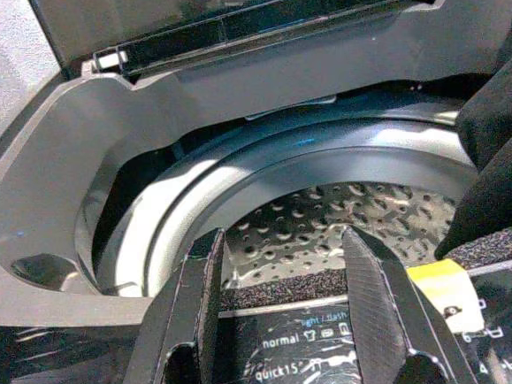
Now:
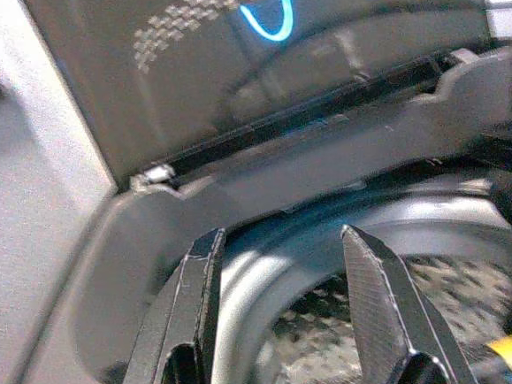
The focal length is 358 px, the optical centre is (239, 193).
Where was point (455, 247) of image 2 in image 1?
[417, 179]
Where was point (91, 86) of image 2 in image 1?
out of view
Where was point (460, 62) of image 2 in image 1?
out of view
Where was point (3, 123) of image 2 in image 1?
out of view
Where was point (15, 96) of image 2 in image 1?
out of view
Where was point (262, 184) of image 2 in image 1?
[228, 87]
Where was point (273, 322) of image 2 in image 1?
[226, 233]
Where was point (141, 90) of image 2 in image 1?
out of view
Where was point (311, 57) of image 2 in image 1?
out of view
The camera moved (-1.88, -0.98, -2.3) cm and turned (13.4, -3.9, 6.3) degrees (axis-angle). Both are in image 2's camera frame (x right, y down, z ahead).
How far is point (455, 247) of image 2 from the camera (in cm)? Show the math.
Same point in image 1: (417, 179)
Lens distortion: small
Without the rotation = (417, 179) rotated by (-13.4, 3.9, -6.3) degrees = (453, 242)
Shift in y = 242 − 247 = -5 px, too small to triangulate
Depth ≈ 43.0 cm
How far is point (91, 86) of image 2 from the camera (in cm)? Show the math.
Same point in image 1: out of view, so can't triangulate
Depth ≈ 36.6 cm
